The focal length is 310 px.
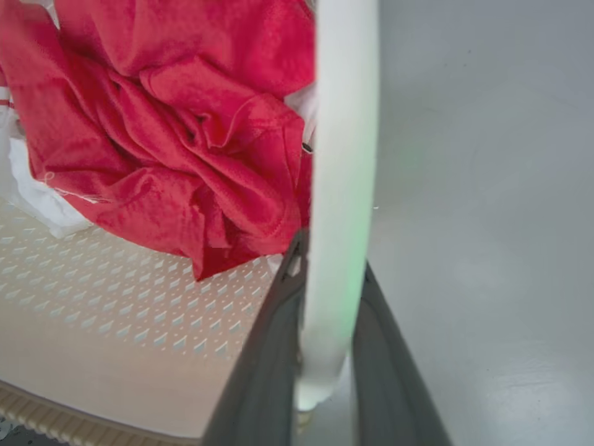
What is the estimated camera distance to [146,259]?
220 mm

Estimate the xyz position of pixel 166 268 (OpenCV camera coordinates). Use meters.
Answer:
(-0.089, 0.031, 0.215)

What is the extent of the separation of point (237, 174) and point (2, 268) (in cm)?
15.9

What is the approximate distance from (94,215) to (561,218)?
33.6 centimetres

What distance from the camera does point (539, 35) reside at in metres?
0.188

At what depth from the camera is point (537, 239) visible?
9.14 inches

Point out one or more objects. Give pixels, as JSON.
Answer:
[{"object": "white handle", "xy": [343, 124]}]

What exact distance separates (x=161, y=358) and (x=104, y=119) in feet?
0.455

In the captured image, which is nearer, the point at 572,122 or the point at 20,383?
the point at 20,383

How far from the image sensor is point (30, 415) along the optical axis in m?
0.123

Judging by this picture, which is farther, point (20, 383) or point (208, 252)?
point (208, 252)

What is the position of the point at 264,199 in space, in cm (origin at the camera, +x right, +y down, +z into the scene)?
(-2.0, -1.5, 18.8)

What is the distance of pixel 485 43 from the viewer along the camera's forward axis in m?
0.197

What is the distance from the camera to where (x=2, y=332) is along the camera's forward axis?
0.162m

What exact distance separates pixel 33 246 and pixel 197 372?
148 millimetres

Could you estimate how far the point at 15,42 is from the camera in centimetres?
16.6

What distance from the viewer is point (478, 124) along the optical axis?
215 mm
